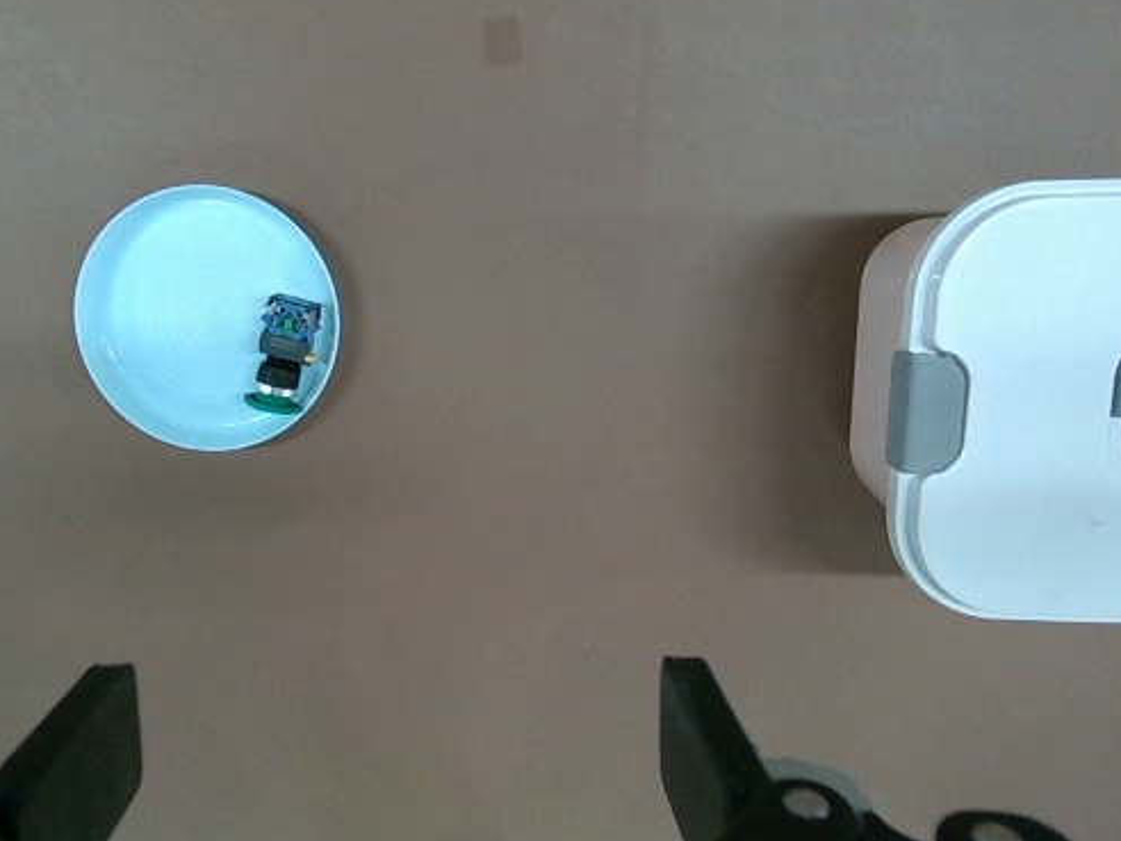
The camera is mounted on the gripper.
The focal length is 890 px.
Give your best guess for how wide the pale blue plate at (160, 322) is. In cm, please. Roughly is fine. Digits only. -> 18
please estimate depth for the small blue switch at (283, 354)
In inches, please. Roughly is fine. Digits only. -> 23
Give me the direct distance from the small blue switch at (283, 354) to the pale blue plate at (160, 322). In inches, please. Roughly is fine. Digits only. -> 4
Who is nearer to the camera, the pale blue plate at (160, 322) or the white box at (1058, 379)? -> white box
